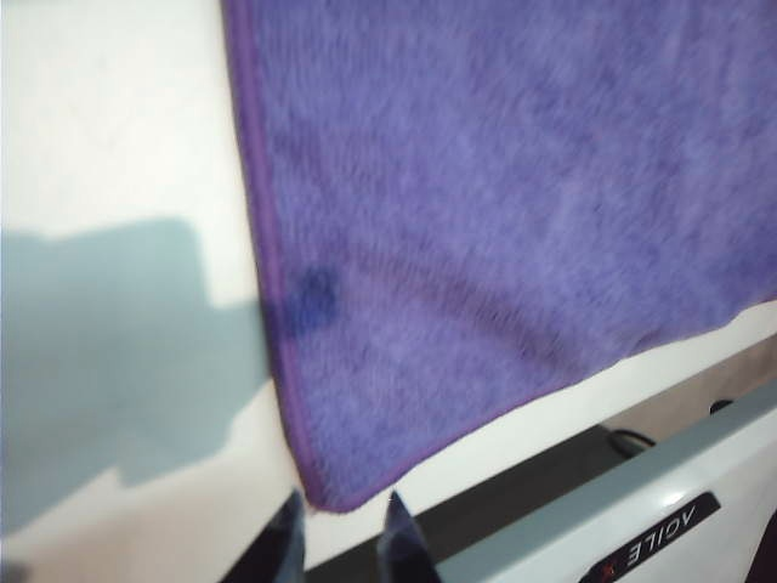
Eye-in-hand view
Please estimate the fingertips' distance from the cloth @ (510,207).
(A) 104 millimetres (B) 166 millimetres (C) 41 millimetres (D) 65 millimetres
A
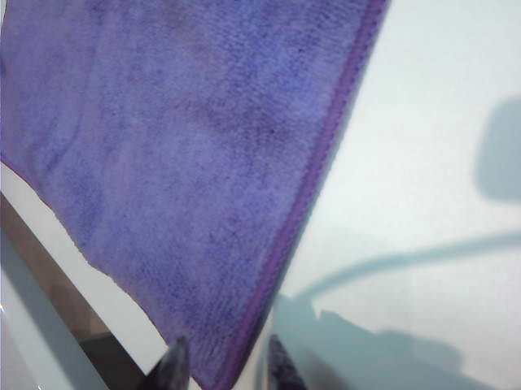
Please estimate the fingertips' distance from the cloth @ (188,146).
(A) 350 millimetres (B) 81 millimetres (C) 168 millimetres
B
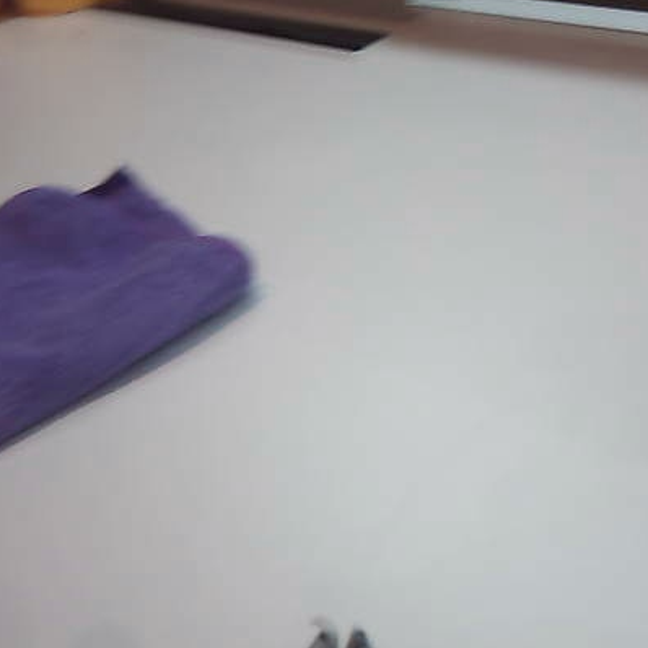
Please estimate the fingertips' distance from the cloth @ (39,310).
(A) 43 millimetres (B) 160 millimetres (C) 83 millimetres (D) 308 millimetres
D
